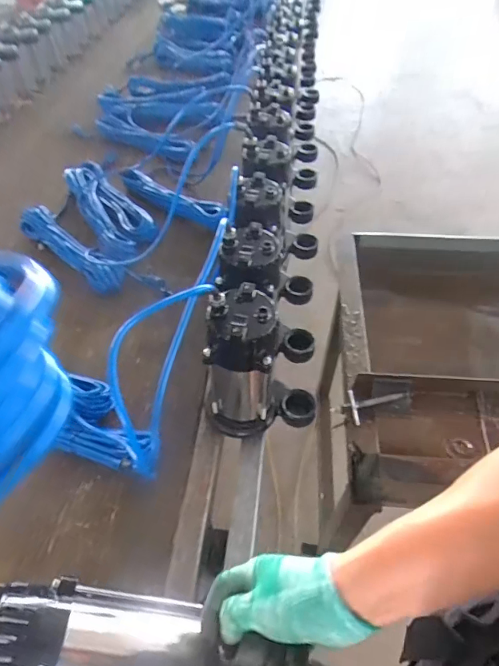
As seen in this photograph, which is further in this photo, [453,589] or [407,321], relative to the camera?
[407,321]

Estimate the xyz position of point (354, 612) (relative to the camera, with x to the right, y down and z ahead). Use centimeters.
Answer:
(8.3, 22.1, 34.0)

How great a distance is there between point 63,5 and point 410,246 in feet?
4.962

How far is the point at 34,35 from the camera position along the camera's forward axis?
4.546 ft

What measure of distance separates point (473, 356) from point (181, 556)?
0.762 m

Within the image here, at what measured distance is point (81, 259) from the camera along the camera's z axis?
0.873 metres

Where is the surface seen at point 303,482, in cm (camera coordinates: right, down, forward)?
(19.5, 54.2, 155.0)

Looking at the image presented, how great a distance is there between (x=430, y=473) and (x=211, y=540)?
34.8 cm

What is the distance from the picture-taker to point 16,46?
135.1 centimetres

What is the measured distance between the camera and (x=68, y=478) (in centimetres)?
62.8

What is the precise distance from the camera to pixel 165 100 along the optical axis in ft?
4.315

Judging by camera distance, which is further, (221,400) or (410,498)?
(410,498)

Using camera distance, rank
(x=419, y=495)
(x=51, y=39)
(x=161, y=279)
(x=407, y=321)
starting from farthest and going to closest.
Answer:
(x=51, y=39) > (x=407, y=321) > (x=161, y=279) > (x=419, y=495)

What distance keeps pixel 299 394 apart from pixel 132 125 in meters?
0.950

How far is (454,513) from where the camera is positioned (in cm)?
33.9

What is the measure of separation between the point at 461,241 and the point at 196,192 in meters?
0.677

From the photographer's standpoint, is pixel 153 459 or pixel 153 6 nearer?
pixel 153 459

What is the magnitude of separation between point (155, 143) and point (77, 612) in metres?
1.099

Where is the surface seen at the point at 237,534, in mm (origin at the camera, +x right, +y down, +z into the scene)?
(-17, 273, 581)

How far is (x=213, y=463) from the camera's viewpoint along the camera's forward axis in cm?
63.9

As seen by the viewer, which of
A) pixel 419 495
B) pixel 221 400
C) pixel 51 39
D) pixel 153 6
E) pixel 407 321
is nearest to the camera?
pixel 221 400

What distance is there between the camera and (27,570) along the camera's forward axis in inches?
22.40

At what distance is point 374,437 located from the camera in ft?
2.201
